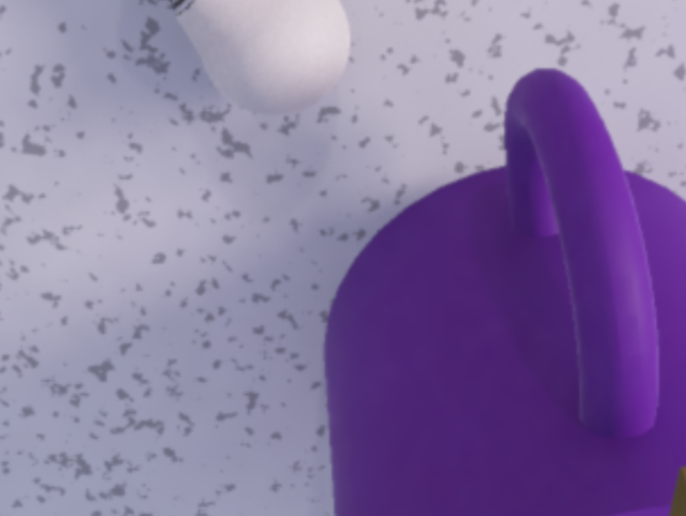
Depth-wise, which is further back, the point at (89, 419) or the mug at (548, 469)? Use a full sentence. Of the point at (89, 419) and the mug at (548, 469), the more remote from the camera is the point at (89, 419).
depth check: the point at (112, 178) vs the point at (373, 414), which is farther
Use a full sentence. Of the point at (112, 178) and the point at (373, 414), the more remote from the camera is the point at (112, 178).
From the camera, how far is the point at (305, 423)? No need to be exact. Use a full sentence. From the viewpoint of this photo, the point at (305, 423) is 26 centimeters away.
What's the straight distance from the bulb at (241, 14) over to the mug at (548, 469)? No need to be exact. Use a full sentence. distance from the bulb at (241, 14) to the mug at (548, 469) is roughly 8 centimeters
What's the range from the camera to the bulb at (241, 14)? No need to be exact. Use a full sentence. The estimated depth of the bulb at (241, 14) from the camera is 19 centimeters.
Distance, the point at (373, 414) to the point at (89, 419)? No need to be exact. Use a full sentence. distance from the point at (373, 414) to the point at (89, 419) is roughly 8 centimeters
